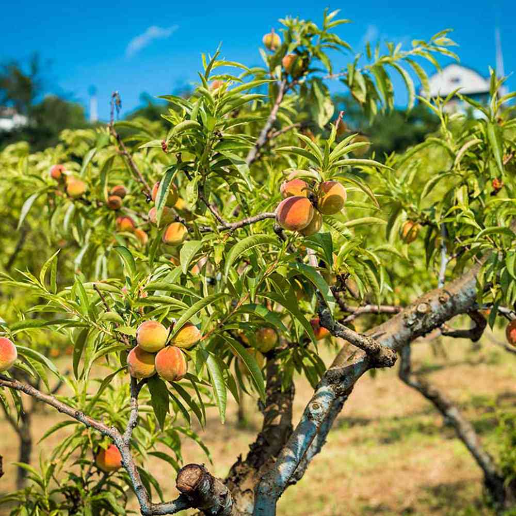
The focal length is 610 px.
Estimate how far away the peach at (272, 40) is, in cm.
216.0
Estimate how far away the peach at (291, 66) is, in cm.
206.2
